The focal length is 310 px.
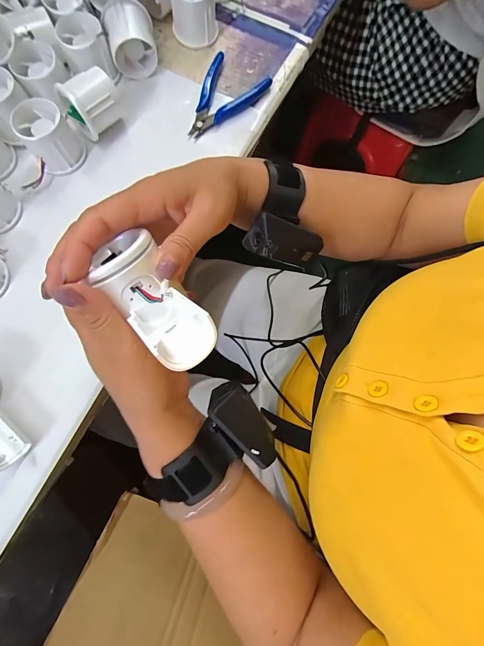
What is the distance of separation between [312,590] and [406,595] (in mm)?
102

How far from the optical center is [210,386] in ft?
1.740

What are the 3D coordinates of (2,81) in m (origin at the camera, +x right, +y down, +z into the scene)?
(-0.258, -0.260, 0.334)

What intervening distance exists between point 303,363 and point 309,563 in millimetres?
196

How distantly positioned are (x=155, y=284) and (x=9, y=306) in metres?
0.229

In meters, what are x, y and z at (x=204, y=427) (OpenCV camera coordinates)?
(-0.029, 0.081, 0.240)

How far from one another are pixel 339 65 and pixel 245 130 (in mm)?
422

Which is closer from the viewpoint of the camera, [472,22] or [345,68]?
[472,22]

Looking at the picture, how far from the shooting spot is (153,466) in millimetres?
225

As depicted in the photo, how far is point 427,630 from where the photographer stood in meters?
0.144

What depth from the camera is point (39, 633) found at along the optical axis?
2.147 ft

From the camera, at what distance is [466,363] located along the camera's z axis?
0.600 feet

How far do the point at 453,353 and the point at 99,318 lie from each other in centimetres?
21.5

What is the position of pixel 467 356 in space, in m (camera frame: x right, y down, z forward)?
(0.134, 0.020, 0.184)

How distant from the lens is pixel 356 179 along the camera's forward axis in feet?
0.984

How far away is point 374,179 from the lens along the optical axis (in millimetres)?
303

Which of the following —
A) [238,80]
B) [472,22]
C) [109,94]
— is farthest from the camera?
[472,22]

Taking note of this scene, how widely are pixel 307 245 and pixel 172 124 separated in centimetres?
24.4

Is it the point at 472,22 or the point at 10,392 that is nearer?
the point at 10,392

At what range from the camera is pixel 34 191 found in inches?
14.11

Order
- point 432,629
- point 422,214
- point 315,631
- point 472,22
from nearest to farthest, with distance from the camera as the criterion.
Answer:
point 432,629 → point 315,631 → point 422,214 → point 472,22

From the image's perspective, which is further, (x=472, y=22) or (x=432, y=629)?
(x=472, y=22)

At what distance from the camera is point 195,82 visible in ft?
1.308
